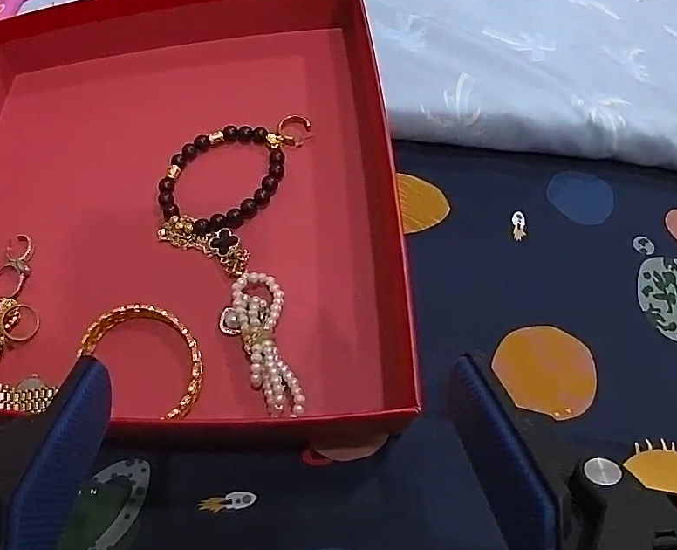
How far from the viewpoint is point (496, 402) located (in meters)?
0.091

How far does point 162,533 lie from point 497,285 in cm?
18.2

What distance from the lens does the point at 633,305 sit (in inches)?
9.48

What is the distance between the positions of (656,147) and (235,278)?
9.85 inches

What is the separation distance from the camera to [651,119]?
0.275 metres

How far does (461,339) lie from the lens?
23.4cm

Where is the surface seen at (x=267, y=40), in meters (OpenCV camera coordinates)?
(-0.041, -0.142, 0.305)

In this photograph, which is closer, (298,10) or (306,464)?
(306,464)

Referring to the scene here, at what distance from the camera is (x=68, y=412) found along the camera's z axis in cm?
8.6

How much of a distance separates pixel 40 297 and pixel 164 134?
0.364 feet

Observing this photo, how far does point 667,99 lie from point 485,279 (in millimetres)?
184

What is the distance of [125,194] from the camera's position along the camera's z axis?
0.858ft

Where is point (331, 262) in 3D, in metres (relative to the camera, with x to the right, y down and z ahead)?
(-0.003, -0.006, 0.243)

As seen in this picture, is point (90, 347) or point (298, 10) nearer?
point (90, 347)

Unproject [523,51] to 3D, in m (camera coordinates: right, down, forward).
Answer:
(0.122, -0.139, 0.311)

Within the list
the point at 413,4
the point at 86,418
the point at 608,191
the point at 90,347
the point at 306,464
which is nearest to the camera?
the point at 86,418

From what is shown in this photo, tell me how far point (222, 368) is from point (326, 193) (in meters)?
0.097

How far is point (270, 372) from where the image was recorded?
20.4cm

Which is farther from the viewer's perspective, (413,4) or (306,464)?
(413,4)

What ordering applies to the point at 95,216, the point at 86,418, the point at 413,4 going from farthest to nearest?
the point at 413,4
the point at 95,216
the point at 86,418

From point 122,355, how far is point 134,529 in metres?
0.078

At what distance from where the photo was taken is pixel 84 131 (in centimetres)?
28.1

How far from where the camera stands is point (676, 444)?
0.196 m
